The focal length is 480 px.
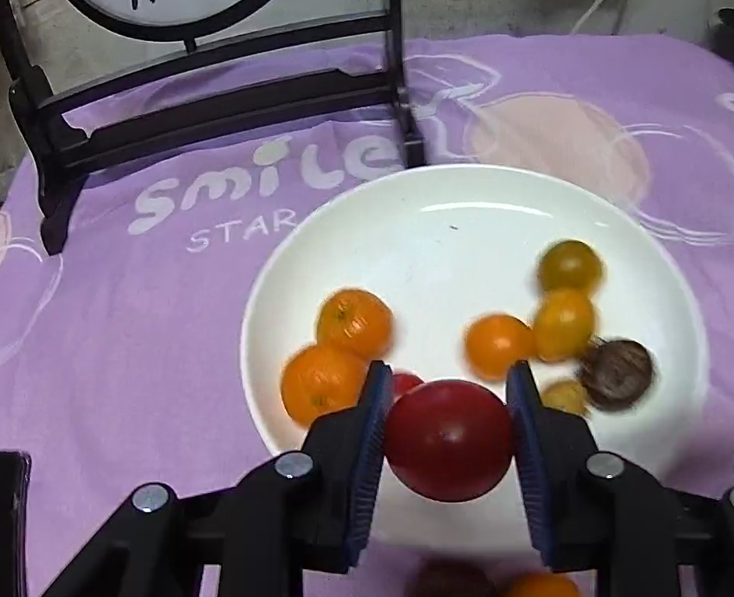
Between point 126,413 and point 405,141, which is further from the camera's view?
point 405,141

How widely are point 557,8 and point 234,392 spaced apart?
1.09 m

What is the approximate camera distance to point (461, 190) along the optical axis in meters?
0.33

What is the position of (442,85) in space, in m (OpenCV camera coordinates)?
(0.071, -0.214, 0.442)

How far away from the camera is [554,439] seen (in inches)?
3.41

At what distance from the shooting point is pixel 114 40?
0.84m

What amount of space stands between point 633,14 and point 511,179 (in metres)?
1.00

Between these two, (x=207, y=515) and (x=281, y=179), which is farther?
(x=281, y=179)

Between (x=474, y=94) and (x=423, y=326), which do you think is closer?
(x=423, y=326)

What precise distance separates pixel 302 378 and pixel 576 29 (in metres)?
1.12

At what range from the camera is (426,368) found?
10.34 inches

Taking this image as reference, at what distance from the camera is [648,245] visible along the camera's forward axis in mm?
262

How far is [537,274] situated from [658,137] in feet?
0.74

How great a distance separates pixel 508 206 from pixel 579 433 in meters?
0.26

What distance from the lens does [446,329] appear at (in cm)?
27.7

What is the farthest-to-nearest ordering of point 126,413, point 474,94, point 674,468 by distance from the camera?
point 474,94, point 126,413, point 674,468

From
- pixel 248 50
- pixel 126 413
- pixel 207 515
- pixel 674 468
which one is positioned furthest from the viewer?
pixel 248 50

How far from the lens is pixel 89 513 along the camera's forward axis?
22.9 centimetres

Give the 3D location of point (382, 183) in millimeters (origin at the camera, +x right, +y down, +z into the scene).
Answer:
(10, -80, 324)

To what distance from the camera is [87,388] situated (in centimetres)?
28.0

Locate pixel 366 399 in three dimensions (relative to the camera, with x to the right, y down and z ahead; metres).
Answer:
(-0.001, 0.023, 0.108)

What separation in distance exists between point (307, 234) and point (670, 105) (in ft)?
1.25

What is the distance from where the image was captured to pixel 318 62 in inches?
19.39
